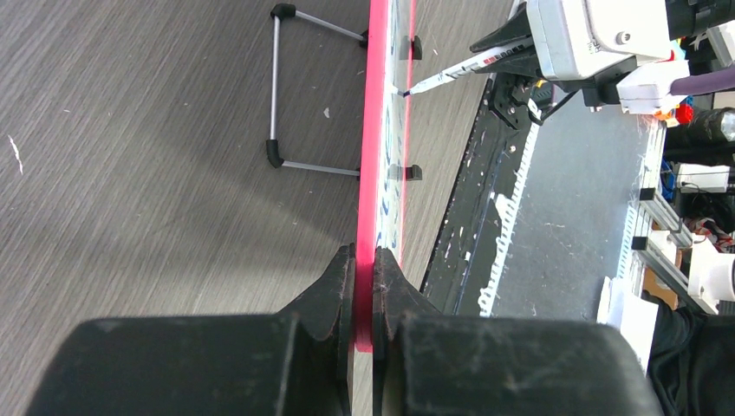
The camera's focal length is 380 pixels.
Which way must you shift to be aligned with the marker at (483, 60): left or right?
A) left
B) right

B)

